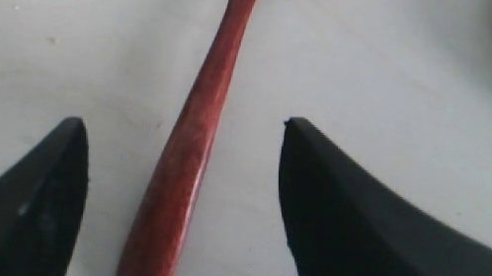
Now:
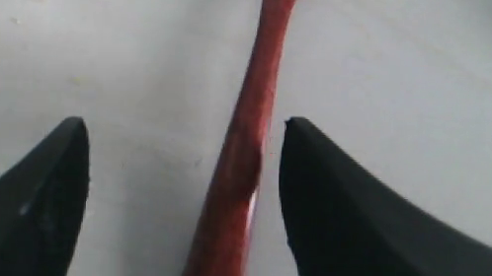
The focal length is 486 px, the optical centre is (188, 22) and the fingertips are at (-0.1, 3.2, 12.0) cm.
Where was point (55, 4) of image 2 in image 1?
out of view
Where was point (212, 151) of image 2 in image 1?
[170, 118]
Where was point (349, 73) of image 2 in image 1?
[301, 60]
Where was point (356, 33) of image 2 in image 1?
[310, 26]
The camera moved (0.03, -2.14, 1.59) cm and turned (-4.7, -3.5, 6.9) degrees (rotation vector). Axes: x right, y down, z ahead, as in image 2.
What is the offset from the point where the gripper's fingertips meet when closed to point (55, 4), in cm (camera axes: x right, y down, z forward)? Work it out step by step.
Match in image 1: out of view, so can't triangulate
Depth by eye: about 16.5 cm
Right of the camera = (x - centre x) * depth / focal length = (55 - 188) * 16.5 / 486 = -4.5 cm
Down from the camera = (y - centre y) * depth / focal length = (4 - 22) * 16.5 / 486 = -0.6 cm
From the fingertips = (right, down, depth) - fingertips = (-4.5, -0.6, 16.5) - (-0.1, 3.2, 12.0) = (-4.4, -3.8, 4.5) cm
Between the fingers? no
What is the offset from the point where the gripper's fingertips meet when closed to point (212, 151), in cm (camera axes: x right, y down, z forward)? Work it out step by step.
Match in image 1: (170, 118)
Lens distortion: small
With the camera's turn undone = (170, 118) rotated by (4.7, 3.5, -6.9) degrees = (209, 77)
Disparity in y = 77 - 151 = -74 px
Pixels from centre = 77 - 22 = 55 px
Depth = (focal length * move down - pixels from centre * move ahead) / disparity = (486 * (-2.14) - 55 * 1.59) / (-74) = (-1040.04 - 87.45) / (-74) = -1127.49 / (-74) = 15.2 cm
Right of the camera = (x - centre x) * depth / focal length = (212 - 188) * 15.2 / 486 = 0.8 cm
Down from the camera = (y - centre y) * depth / focal length = (151 - 22) * 15.2 / 486 = 4.0 cm
From the fingertips = (right, down, depth) - fingertips = (0.8, 4.0, 15.2) - (-0.1, 3.2, 12.0) = (0.9, 0.8, 3.2) cm
Between the fingers? no
